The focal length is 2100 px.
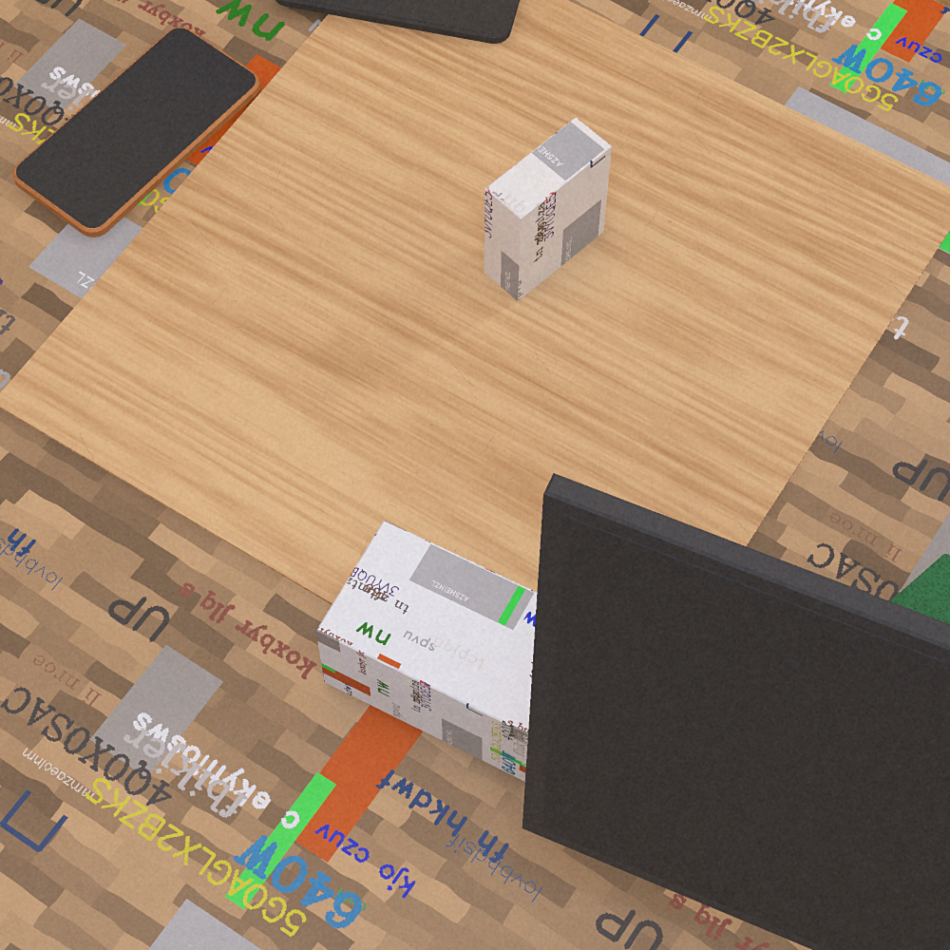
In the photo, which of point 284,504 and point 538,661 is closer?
point 538,661

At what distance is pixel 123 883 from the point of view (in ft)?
3.403

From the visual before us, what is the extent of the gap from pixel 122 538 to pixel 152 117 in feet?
0.908

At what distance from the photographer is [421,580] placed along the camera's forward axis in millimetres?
1040

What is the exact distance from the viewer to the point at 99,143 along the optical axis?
1243 millimetres

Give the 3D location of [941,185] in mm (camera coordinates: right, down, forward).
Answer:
(275, -170, 1236)

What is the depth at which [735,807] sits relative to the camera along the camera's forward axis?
78.5 centimetres

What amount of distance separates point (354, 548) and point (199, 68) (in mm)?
337

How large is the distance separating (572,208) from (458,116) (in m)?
0.133

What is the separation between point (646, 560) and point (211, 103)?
2.277 feet

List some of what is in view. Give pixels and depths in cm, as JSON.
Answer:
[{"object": "box", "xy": [436, 646], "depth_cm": 102.4}]

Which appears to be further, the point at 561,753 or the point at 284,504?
the point at 284,504

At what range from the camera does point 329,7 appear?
1.291 meters

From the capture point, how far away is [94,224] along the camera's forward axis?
1215mm

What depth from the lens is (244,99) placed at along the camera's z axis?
1260 millimetres

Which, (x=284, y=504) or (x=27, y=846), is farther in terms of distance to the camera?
(x=284, y=504)

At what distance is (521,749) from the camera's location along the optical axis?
1.023 metres

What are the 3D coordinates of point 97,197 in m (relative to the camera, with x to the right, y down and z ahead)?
(-0.220, -0.162, 1.224)
